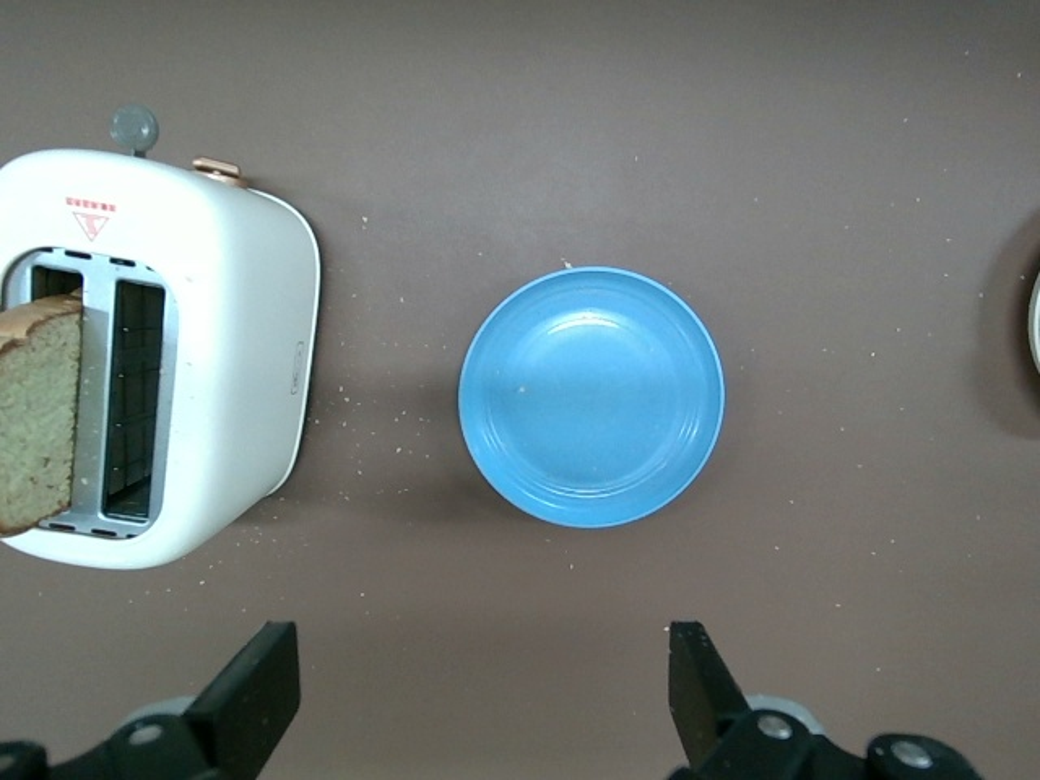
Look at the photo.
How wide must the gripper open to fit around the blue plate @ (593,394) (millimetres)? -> 197 millimetres, roughly.
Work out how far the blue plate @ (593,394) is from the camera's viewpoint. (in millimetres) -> It's about 490 millimetres away.
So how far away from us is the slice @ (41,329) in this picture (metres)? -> Looks like 0.292 metres.
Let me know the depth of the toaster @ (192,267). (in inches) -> Approximately 12.3 inches.
